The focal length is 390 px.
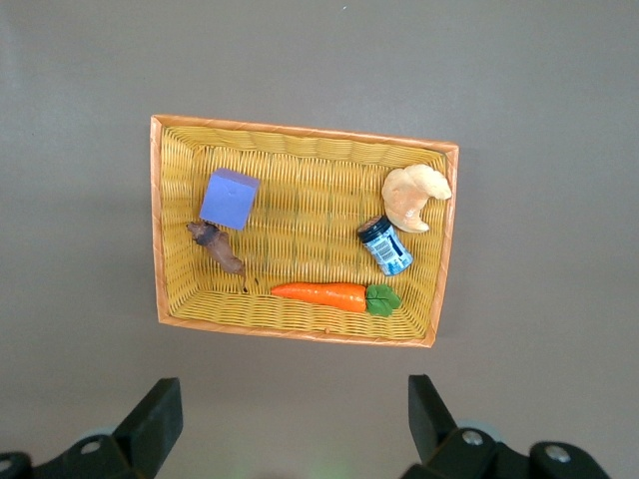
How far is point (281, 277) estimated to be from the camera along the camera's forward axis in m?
0.58

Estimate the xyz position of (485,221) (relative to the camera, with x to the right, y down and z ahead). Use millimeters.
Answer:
(243, -30, 570)

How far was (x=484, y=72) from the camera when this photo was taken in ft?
1.73

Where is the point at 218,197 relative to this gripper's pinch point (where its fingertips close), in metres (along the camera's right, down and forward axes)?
(-0.122, -0.116, 0.332)

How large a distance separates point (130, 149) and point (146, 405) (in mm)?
514

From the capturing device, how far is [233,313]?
55.4 cm

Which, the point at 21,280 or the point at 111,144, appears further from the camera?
the point at 21,280

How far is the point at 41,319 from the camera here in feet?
1.99

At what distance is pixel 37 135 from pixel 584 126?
30.69 inches

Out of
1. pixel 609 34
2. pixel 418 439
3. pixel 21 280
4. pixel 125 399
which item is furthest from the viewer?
pixel 125 399

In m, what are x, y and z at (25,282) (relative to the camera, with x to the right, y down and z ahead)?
(-0.460, 0.065, 0.594)

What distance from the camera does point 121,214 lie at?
571 mm

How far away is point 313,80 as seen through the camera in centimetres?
53.2

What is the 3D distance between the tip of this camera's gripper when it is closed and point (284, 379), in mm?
491

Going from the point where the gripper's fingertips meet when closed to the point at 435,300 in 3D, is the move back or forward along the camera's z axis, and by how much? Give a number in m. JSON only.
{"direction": "forward", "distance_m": 0.369}

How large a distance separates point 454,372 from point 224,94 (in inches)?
21.73

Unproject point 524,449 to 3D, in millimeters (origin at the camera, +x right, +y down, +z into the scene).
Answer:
(345, 354, 650)

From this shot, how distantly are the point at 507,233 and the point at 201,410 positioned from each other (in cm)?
56.3

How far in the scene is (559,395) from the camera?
63.0cm

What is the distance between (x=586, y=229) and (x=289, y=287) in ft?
1.49

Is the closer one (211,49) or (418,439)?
(418,439)

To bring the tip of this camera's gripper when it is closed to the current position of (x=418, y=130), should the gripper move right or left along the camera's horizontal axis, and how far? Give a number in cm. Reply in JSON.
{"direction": "right", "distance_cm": 14.8}

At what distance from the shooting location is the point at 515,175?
0.56m

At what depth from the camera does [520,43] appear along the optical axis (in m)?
0.52

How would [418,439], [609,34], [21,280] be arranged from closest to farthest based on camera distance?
1. [418,439]
2. [609,34]
3. [21,280]

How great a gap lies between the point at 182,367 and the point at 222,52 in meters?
0.48

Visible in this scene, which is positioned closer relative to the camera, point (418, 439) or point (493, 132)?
point (418, 439)
